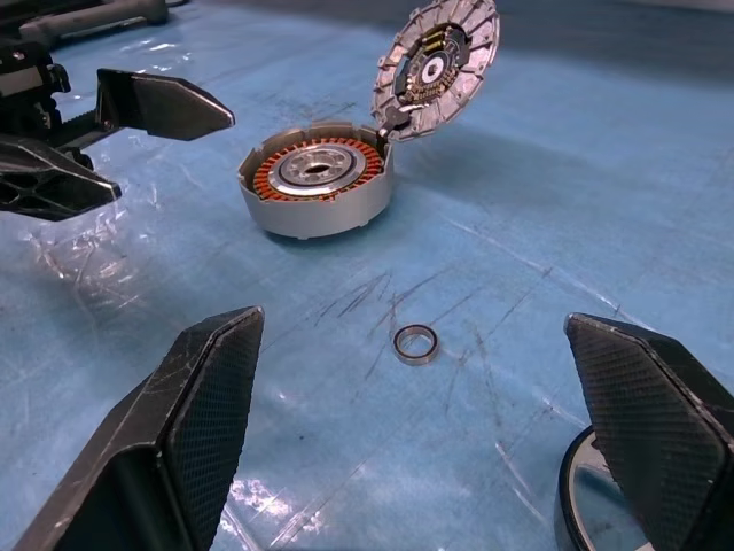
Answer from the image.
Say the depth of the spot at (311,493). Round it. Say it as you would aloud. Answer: sixteen centimetres
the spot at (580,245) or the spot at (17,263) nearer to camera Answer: the spot at (580,245)
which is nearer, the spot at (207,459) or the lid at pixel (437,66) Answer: the spot at (207,459)
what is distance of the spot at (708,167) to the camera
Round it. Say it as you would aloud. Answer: twenty-seven centimetres
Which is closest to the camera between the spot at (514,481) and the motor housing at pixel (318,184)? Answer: the spot at (514,481)
